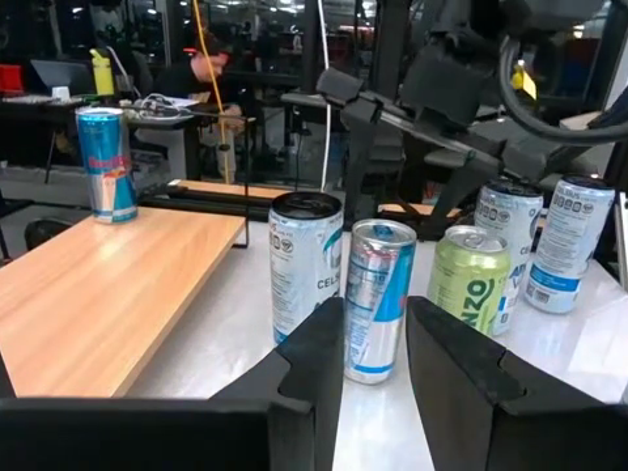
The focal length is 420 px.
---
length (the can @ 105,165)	14 centimeters
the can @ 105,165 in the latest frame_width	5 centimeters
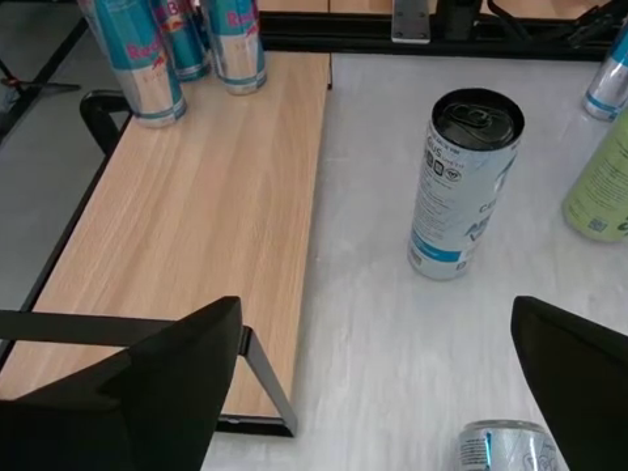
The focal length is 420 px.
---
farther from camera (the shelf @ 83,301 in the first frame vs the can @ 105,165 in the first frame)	The can
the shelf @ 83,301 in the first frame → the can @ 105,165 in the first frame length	20 centimeters
